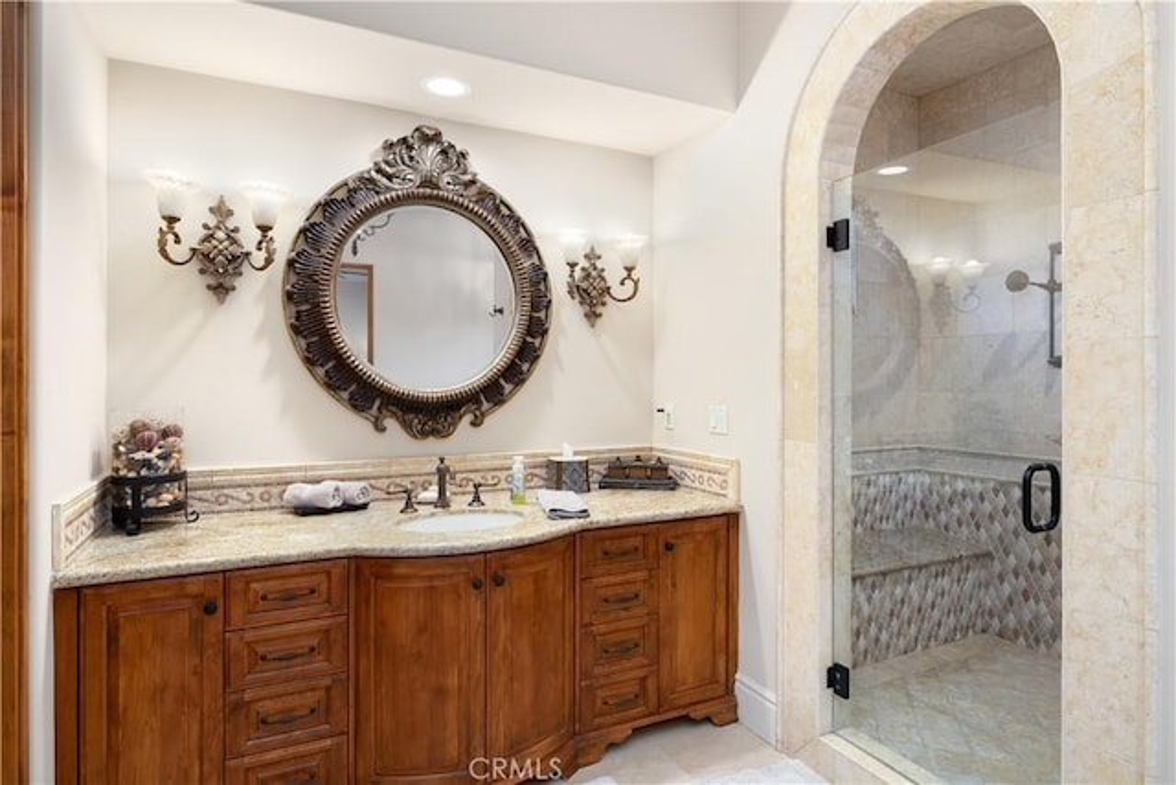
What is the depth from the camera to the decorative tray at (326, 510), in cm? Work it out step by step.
Edge pixels: (291, 510), (368, 507)
Actual span across the line of sight ≈ 28.0 cm
Apparent span = √((368 - 291)² + (510 - 507)²) = 77 px
Focal length ≈ 680 px
Depth = focal length × actual span / apparent span = 680 × 28.0 / 77 = 247.3 cm
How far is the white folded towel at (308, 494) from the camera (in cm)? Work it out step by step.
Edge pixels: (282, 496), (342, 495)
Actual span across the line of sight ≈ 21.6 cm
Apparent span = √((342 - 282)² + (496 - 495)²) = 60 px
Depth = focal length × actual span / apparent span = 680 × 21.6 / 60 = 244.8 cm
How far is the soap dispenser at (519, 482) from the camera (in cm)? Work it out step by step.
Edge pixels: (518, 455), (518, 504)
Actual span across the line of sight ≈ 19.6 cm
Apparent span = 504 - 455 = 49 px
Depth = focal length × actual span / apparent span = 680 × 19.6 / 49 = 272.0 cm
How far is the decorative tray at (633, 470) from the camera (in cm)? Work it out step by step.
Edge pixels: (598, 480), (678, 482)
Actual span across the line of sight ≈ 35.0 cm
Apparent span = √((678 - 598)² + (482 - 480)²) = 80 px
Depth = focal length × actual span / apparent span = 680 × 35.0 / 80 = 297.5 cm
